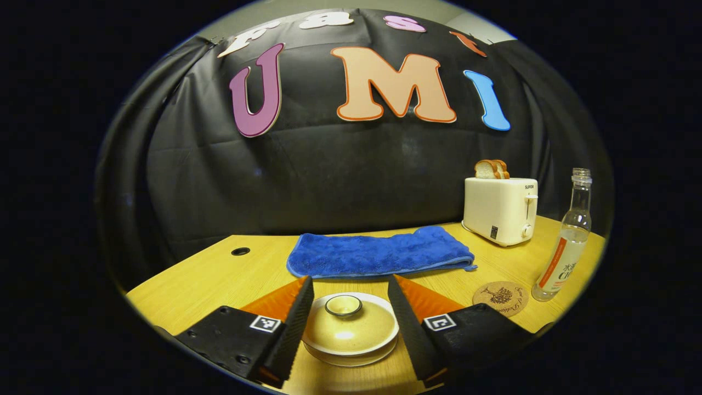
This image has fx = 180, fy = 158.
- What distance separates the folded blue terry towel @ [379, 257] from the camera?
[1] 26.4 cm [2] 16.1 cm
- 1
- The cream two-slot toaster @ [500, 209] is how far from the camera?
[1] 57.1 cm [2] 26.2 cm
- 2
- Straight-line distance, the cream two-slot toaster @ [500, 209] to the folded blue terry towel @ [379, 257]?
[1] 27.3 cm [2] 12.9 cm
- 1
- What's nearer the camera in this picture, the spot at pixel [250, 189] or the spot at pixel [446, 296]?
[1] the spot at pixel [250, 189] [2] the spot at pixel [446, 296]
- 2
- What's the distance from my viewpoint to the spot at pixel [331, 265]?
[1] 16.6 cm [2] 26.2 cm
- 2
